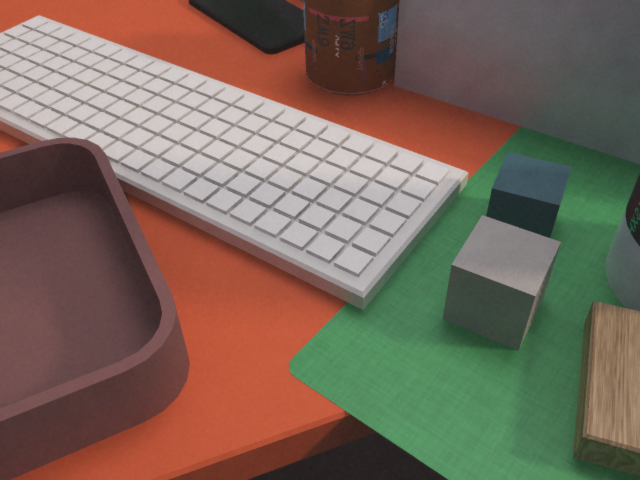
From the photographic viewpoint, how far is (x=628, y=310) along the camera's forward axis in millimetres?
335

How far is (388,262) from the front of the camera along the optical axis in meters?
0.372

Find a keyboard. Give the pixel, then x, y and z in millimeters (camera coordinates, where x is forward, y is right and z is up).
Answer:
[229,157], at (441, -60, 55)

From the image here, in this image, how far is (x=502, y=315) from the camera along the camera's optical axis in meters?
0.333

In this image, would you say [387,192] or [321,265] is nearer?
[321,265]

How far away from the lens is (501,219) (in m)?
0.391

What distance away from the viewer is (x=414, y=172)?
1.411 ft

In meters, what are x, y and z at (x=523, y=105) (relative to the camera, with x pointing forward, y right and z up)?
(0.478, 0.147, 0.097)

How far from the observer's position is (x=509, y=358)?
1.115 ft

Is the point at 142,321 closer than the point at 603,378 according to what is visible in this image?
No

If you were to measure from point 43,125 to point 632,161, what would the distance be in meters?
0.415

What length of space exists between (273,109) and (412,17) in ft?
0.405

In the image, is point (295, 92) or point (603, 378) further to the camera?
point (295, 92)

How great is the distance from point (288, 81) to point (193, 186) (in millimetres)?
166

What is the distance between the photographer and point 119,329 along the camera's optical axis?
1.167 ft

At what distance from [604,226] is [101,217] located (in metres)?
0.316

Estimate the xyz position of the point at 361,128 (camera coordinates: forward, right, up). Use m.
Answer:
(0.493, 0.031, 0.083)

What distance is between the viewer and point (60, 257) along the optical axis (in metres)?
0.396
